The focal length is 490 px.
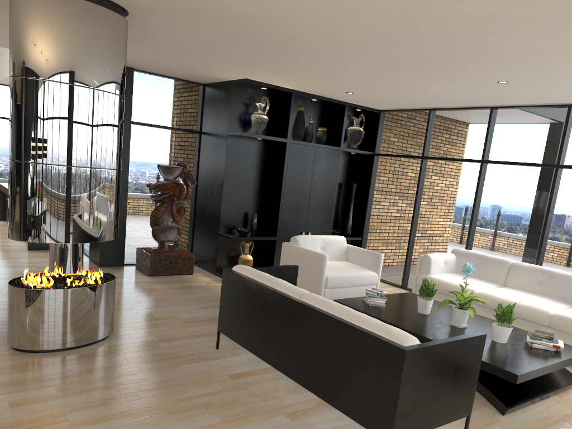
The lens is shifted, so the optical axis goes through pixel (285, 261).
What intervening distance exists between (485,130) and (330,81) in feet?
7.46

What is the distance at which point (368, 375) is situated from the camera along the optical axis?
2.94 m

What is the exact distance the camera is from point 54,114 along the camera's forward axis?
358 cm

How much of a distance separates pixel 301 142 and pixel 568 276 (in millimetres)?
3876

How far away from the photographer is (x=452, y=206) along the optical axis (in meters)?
7.05

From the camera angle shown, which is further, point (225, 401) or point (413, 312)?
point (413, 312)

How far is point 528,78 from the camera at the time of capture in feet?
15.3

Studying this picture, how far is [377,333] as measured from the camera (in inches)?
116

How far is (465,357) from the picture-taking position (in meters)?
3.10

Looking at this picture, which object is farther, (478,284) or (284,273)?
(478,284)

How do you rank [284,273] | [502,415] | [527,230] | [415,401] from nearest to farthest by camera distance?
[415,401], [502,415], [284,273], [527,230]

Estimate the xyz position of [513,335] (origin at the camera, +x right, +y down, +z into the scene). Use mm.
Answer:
(2133, 696, 4621)

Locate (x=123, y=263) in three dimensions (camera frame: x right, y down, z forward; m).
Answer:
(-2.34, 0.02, 7.12)

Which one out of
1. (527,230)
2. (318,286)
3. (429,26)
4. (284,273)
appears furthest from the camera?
(527,230)

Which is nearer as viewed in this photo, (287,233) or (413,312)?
(413,312)

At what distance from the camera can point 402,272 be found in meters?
7.79

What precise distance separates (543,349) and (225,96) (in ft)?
16.6

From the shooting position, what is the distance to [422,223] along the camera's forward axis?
24.5 feet

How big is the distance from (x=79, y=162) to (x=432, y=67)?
10.8ft

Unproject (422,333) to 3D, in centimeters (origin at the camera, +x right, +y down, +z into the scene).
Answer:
(122, 64, 439)

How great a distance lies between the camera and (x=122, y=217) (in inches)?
274

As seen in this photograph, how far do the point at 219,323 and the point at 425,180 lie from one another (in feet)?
14.5

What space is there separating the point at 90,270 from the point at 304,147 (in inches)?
159
